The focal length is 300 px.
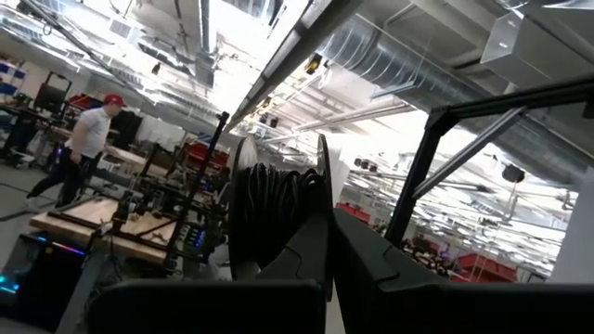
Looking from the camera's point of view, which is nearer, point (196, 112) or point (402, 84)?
point (402, 84)

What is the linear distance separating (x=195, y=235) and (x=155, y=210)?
429 millimetres

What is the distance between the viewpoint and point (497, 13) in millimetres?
1982

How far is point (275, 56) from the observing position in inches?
92.17

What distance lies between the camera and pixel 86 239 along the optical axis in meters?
1.78

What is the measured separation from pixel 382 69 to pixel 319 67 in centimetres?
122.5

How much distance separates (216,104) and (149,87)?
118.9cm

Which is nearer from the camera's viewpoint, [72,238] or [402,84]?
[72,238]

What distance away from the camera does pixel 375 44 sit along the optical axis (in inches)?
98.25

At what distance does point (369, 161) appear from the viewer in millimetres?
5100

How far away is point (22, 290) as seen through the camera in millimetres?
1923

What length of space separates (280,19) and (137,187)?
2.00 m

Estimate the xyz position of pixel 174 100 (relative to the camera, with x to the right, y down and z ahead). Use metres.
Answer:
(-2.196, -1.212, 5.265)

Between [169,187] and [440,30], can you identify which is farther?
[169,187]

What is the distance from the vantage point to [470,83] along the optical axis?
278.1 cm

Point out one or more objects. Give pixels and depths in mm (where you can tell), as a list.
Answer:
- person (83, 139)
- reel (277, 209): 113 mm

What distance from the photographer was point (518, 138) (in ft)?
9.72

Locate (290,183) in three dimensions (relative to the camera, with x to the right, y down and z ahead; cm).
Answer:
(-0.3, 0.5, 11.6)
